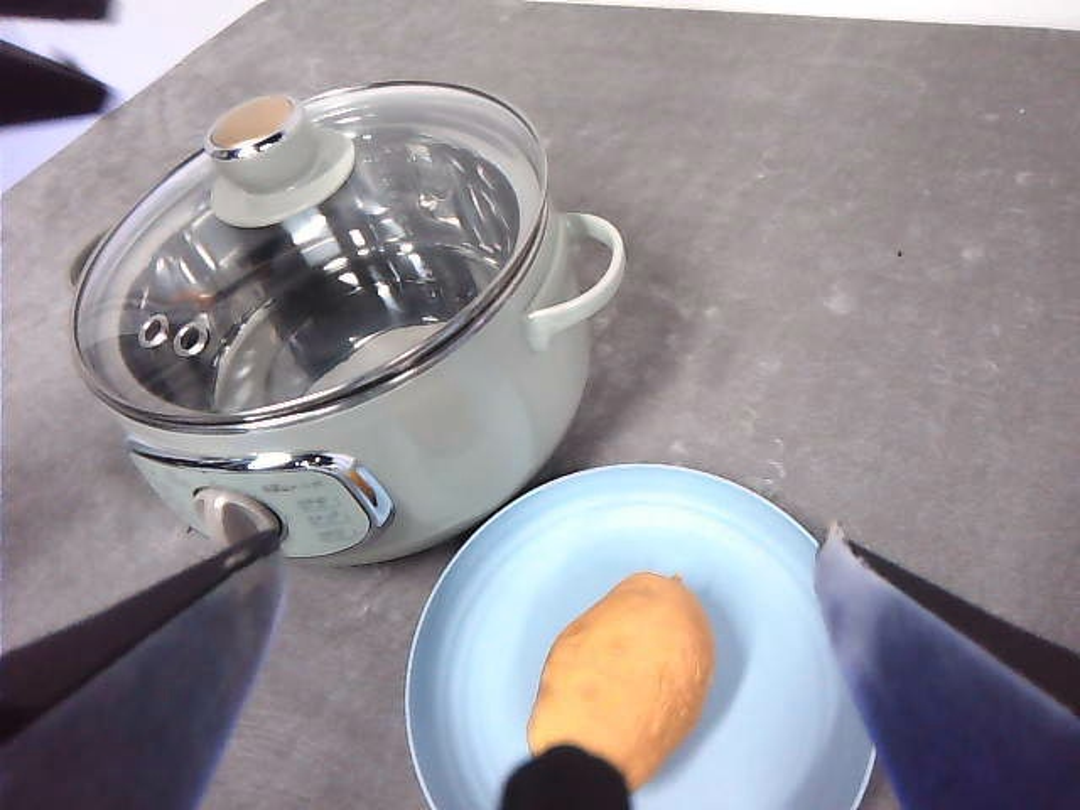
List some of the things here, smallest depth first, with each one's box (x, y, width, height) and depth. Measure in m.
light blue plate: [407, 466, 467, 344]; 0.321 m
glass pot lid: [74, 84, 471, 341]; 0.454 m
white electric cooking pot: [74, 83, 550, 481]; 0.475 m

